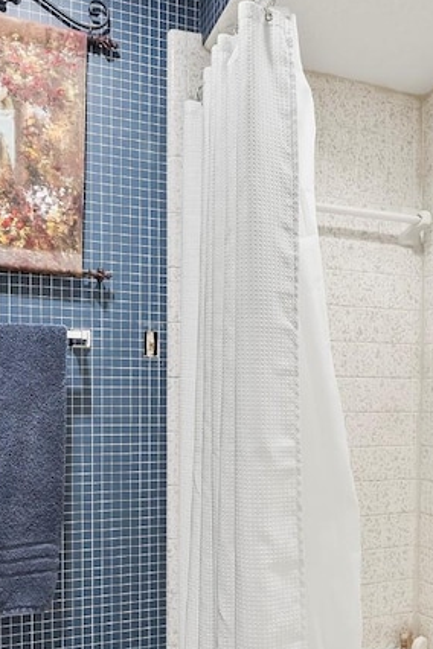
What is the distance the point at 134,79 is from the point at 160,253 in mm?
488

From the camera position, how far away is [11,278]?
183 centimetres

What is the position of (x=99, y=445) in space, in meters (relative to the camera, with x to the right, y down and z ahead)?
(-0.33, 0.35, 1.84)

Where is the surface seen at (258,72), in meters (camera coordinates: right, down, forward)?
(0.09, -0.52, 1.56)

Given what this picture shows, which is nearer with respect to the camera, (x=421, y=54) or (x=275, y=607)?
(x=275, y=607)

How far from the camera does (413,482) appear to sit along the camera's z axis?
6.79ft

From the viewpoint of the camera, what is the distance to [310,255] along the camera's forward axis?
57.5 inches

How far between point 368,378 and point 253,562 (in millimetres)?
927

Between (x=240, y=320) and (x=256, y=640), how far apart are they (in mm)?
683

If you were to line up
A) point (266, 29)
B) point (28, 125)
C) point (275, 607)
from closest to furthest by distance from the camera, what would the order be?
point (275, 607), point (266, 29), point (28, 125)

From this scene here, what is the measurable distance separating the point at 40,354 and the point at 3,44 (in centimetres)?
81

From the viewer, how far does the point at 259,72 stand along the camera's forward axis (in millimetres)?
1557

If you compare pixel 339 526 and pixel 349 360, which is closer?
pixel 339 526

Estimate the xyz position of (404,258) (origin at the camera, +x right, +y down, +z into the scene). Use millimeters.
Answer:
(602, -192, 2195)

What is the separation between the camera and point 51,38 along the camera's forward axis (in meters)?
1.95

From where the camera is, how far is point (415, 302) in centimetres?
219

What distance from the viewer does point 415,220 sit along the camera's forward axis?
211 centimetres

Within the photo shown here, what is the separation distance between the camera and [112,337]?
1910 mm

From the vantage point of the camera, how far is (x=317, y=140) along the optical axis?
216cm

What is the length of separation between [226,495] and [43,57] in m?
1.28

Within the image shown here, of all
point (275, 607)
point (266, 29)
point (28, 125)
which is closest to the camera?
point (275, 607)

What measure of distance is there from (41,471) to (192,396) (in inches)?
17.6

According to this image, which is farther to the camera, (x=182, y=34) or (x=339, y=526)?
(x=182, y=34)
